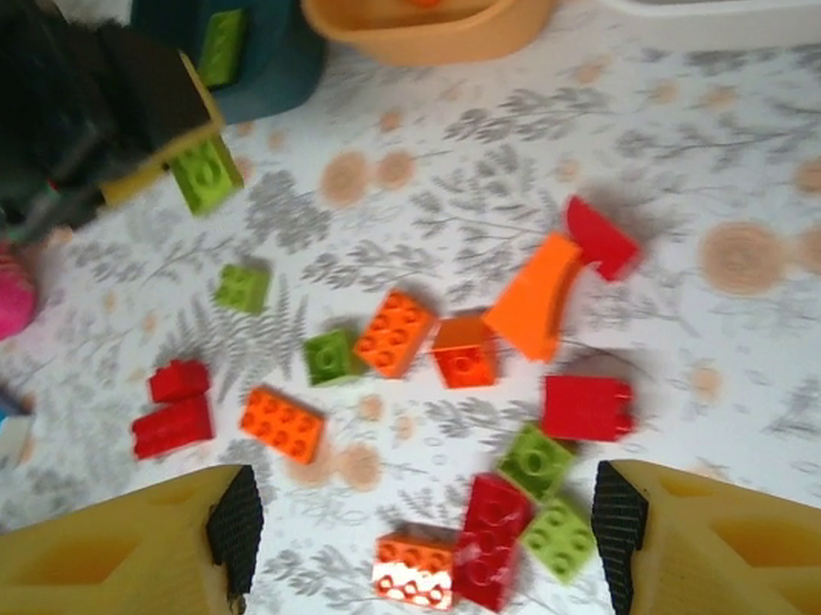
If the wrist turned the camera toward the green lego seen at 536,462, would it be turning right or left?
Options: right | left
right
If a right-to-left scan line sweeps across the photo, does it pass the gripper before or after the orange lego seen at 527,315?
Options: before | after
after
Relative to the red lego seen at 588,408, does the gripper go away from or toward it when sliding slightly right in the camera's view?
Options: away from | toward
toward
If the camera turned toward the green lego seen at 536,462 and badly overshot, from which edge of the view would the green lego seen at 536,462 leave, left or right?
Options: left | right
left
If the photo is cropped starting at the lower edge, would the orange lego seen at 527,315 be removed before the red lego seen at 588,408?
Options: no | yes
no
